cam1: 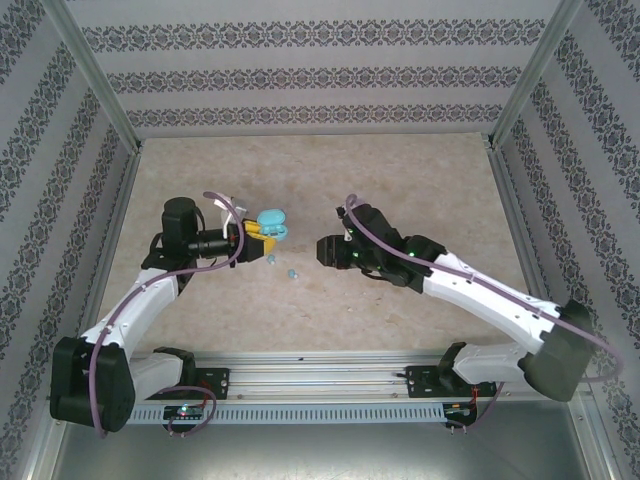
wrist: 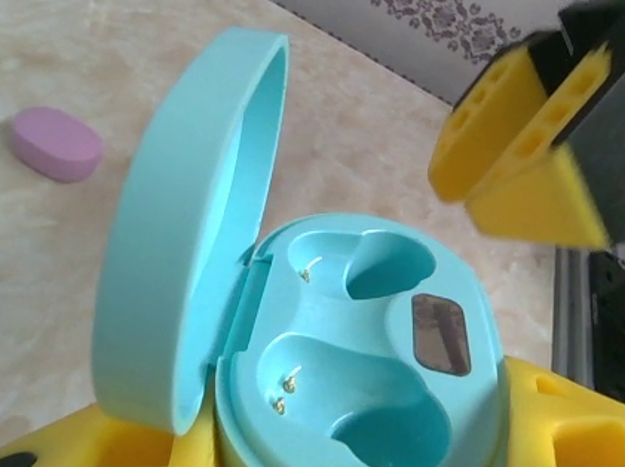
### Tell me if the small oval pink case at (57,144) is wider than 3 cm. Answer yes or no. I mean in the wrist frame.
Yes.

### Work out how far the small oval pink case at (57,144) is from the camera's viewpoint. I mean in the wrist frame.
I'd say 38.1 cm.

